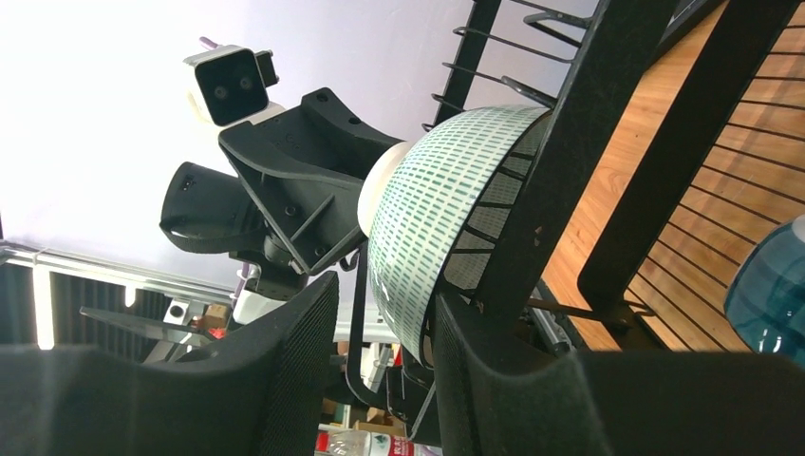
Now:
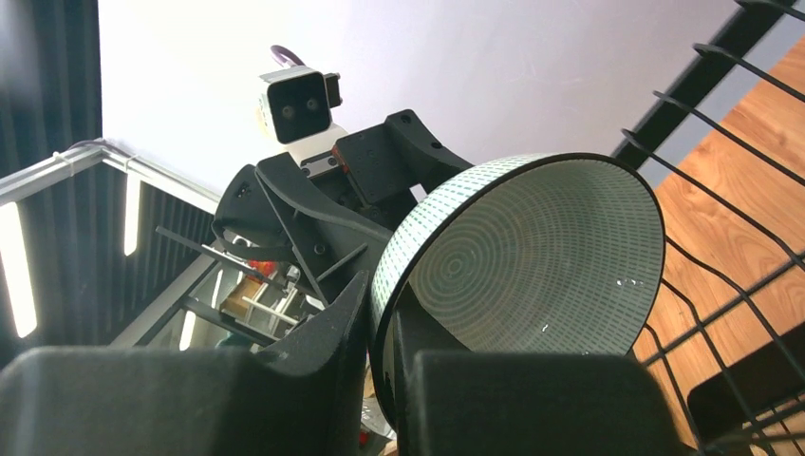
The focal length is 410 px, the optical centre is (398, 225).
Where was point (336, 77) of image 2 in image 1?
moved
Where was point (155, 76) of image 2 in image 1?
[56, 162]
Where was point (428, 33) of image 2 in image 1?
[314, 72]
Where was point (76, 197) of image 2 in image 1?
out of view
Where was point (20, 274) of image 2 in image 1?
out of view
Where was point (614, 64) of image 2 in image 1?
hidden
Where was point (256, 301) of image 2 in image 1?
hidden
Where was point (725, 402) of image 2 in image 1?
[605, 278]
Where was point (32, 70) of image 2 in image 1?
out of view
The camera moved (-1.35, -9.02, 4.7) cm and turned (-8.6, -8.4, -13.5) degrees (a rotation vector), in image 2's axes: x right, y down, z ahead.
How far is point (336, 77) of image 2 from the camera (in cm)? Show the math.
Match in image 1: it moved, so can't triangulate
Depth ~ 28.3 cm
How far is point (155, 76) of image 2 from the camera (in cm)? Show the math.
Match in image 1: (56, 162)
Lens distortion: small
With the camera's turn undone = (56, 162) rotated by (8.6, 8.4, 13.5) degrees = (163, 39)
Shift in y = 39 - 76 = -37 px
Pixels from centre = 39 - 225 = -186 px
Depth = (focal length * move down - pixels from centre * move ahead) / shift = (410 * (-9.02) - (-186) * 4.7) / (-37) = (-3698.2 - (-874.2)) / (-37) = -2824 / (-37) = 76.3 cm
